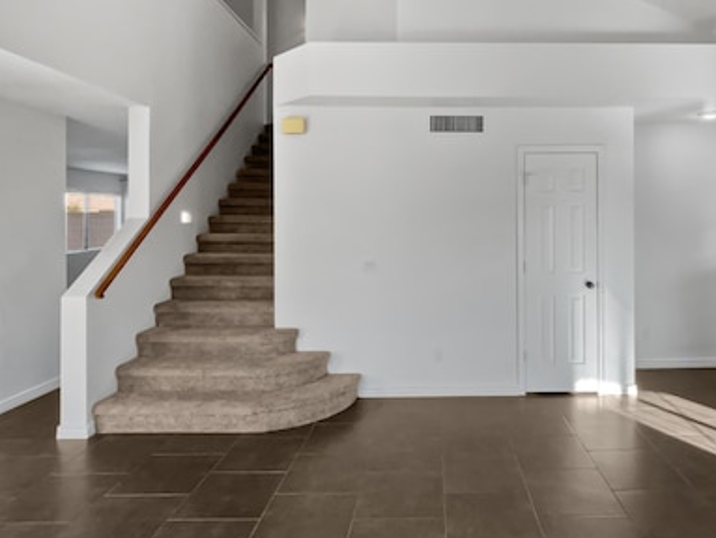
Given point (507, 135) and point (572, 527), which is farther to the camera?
point (507, 135)

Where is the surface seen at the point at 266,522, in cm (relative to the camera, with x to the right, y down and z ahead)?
(-46, 131, 336)

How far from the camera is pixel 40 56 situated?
4.14 m

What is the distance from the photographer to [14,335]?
5.70 m

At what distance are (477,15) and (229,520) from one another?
4449mm

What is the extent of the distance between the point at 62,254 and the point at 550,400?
4.78 meters

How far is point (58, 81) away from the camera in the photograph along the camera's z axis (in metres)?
4.62

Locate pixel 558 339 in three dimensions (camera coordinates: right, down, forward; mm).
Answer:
(1821, 635, 5430)

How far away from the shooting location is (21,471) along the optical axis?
424cm

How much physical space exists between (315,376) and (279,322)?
615 millimetres

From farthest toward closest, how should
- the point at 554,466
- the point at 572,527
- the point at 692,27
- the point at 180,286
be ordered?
the point at 180,286 > the point at 692,27 > the point at 554,466 > the point at 572,527

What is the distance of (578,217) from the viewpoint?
5.37m

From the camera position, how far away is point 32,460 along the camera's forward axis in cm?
443

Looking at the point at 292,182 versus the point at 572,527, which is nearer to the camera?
the point at 572,527

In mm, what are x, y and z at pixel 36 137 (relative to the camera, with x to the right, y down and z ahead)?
(-2764, -1162, 5818)

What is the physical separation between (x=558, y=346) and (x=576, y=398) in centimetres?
48

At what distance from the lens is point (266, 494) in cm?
370

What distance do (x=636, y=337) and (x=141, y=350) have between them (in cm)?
483

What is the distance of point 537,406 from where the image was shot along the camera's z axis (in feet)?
16.9

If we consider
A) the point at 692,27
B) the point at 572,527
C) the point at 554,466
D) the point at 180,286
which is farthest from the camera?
the point at 180,286

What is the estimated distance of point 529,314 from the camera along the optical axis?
5.44m

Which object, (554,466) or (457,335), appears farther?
(457,335)

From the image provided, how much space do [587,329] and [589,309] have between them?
19 centimetres
